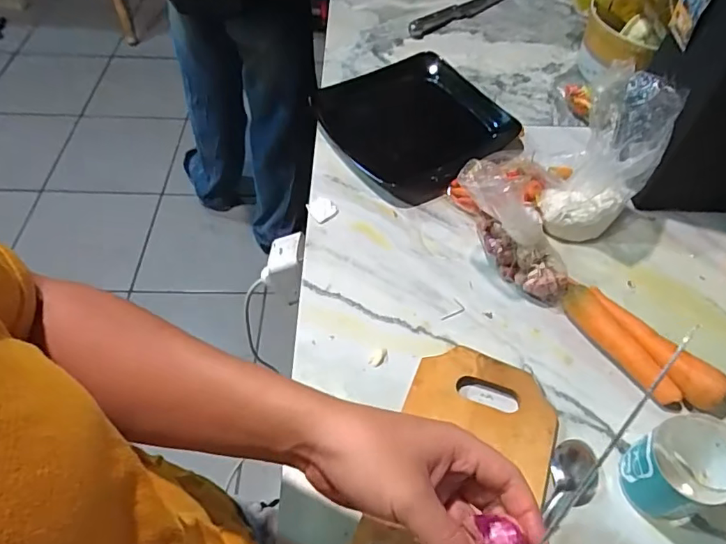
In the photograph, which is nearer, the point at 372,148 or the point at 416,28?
the point at 372,148

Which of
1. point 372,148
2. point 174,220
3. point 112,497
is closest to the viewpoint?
point 112,497

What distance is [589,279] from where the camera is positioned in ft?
1.887

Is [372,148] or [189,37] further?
[189,37]

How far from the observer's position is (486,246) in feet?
1.861

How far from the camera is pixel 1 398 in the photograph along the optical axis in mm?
199

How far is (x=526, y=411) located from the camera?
0.468 m

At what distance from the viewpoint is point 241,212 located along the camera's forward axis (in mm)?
1800

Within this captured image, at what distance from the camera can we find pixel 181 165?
6.142ft

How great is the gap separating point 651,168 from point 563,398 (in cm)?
28.0

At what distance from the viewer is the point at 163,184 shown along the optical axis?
6.124ft

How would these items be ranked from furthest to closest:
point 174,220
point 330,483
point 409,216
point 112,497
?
1. point 174,220
2. point 409,216
3. point 330,483
4. point 112,497

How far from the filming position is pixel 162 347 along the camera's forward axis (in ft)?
1.098

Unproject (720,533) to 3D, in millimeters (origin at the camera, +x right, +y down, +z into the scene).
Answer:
(299, 219, 423)

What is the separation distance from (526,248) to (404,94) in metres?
0.319

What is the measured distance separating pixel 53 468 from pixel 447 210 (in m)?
0.496

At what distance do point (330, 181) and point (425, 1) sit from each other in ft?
1.489

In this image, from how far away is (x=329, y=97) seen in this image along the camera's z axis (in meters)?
0.717

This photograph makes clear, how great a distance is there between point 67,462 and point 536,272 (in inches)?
17.43

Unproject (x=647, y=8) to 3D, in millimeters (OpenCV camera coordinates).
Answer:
(391, -362, 698)

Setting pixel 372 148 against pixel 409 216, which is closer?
pixel 409 216

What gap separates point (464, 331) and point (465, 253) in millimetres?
102

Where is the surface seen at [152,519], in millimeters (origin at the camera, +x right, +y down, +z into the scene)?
(-101, 119, 257)
